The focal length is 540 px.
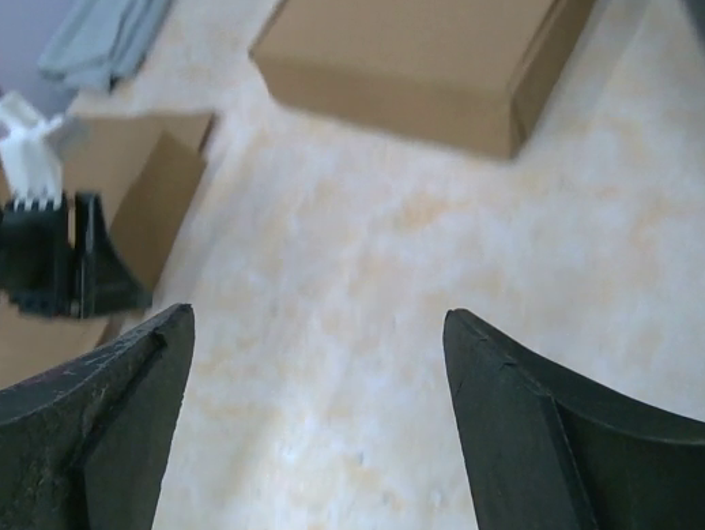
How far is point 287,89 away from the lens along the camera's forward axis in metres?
0.50

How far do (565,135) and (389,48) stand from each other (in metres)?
0.15

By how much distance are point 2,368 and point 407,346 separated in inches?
17.48

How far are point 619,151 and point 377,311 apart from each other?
8.03 inches

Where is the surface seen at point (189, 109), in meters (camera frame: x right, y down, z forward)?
(-0.187, -0.178, 0.598)

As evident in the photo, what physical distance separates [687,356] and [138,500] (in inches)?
12.34

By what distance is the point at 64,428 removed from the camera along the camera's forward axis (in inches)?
2.98

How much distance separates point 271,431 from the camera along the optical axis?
0.40 metres

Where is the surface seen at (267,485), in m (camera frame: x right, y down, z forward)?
(-0.062, 0.159, 0.385)

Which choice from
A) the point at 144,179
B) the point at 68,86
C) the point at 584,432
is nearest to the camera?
the point at 584,432

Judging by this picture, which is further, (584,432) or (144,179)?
(144,179)

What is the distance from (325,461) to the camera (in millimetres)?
375

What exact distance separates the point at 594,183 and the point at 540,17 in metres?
0.12

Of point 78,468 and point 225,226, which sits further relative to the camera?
point 225,226

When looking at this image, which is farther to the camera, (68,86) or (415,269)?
(68,86)

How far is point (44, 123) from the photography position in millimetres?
388

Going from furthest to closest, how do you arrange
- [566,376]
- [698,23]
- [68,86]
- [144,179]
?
[68,86] → [144,179] → [698,23] → [566,376]

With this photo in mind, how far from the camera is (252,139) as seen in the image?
0.54 m

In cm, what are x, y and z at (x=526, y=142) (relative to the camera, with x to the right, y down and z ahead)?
(13.2, -9.3, 40.9)

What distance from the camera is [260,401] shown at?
0.41m

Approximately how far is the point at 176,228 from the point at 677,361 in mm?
430

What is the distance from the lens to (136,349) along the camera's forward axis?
0.11 metres

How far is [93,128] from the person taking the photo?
608 millimetres
